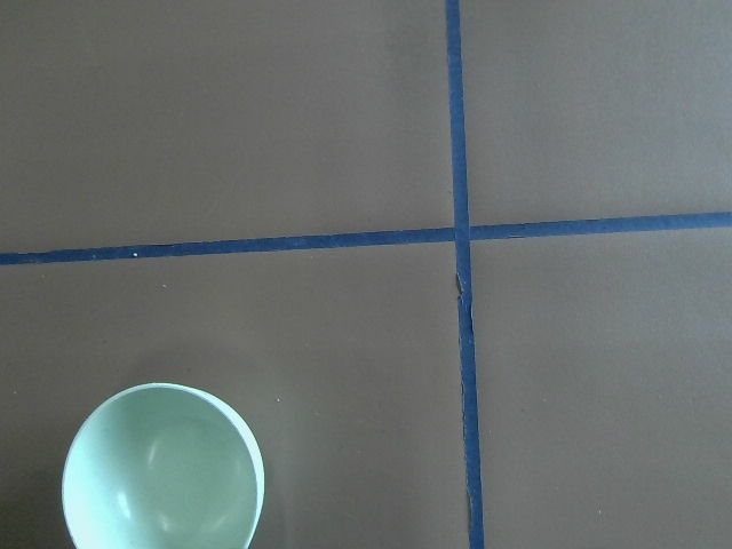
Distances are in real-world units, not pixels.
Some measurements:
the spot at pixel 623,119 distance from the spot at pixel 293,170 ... 0.241 m
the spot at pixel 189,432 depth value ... 0.387 m
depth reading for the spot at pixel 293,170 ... 0.402 m
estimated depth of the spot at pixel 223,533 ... 0.371 m
